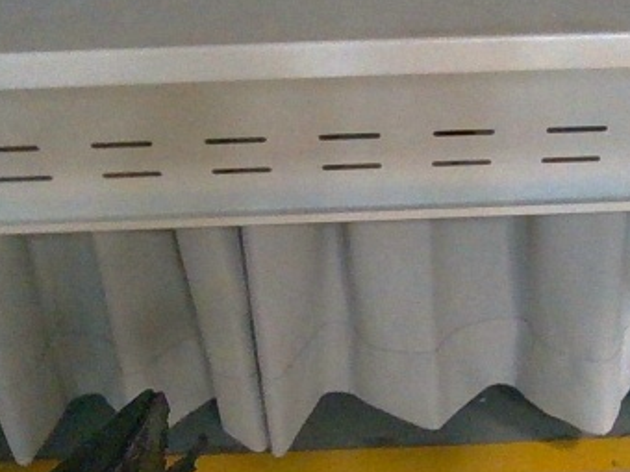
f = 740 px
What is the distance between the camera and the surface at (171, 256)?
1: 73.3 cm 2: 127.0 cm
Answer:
1: 73.3 cm
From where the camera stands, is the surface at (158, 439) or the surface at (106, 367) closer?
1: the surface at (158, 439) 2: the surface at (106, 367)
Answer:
1: the surface at (158, 439)
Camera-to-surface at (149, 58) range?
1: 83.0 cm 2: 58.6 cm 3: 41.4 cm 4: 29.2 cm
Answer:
3: 41.4 cm
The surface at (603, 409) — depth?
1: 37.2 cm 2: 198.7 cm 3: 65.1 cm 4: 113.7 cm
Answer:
3: 65.1 cm
